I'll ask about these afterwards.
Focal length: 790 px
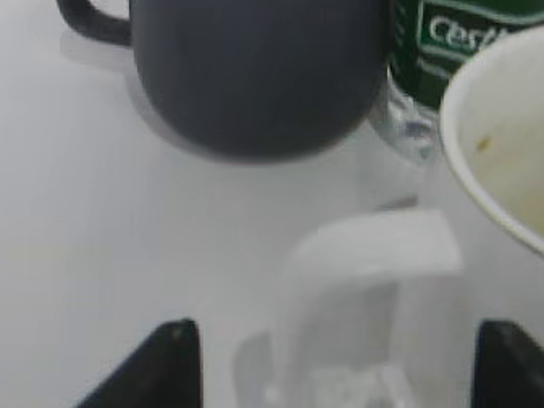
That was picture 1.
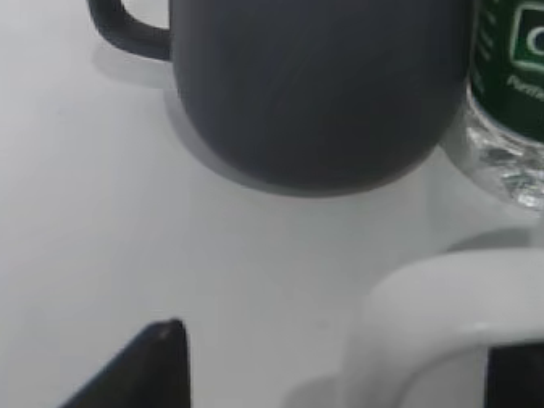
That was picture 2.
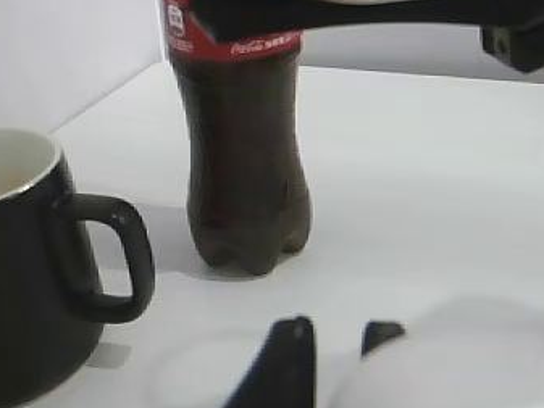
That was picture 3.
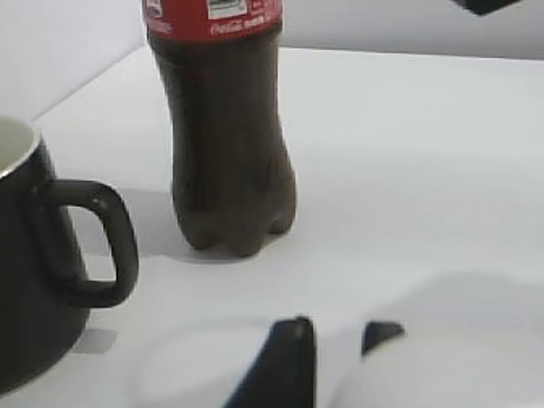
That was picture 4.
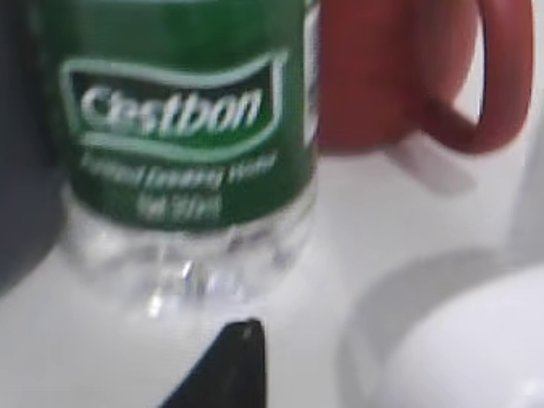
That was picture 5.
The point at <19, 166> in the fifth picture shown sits 17 centimetres from the camera.
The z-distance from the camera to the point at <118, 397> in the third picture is 32 centimetres.
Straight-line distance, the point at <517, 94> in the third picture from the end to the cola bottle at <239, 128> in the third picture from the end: 30 centimetres.
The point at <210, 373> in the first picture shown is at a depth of 21 centimetres.
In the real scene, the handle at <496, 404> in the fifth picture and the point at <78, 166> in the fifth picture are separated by 11 centimetres, point to point.
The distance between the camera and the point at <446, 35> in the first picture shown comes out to 23 centimetres.
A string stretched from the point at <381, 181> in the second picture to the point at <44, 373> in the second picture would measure 11 centimetres.
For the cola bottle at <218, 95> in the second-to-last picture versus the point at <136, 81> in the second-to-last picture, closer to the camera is the cola bottle at <218, 95> in the second-to-last picture.
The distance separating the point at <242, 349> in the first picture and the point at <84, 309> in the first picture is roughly 5 centimetres.
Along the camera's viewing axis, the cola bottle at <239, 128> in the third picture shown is 36 centimetres out.
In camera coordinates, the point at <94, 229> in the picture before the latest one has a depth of 42 centimetres.
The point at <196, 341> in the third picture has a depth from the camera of 35 centimetres.
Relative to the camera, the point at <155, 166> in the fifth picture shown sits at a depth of 16 centimetres.
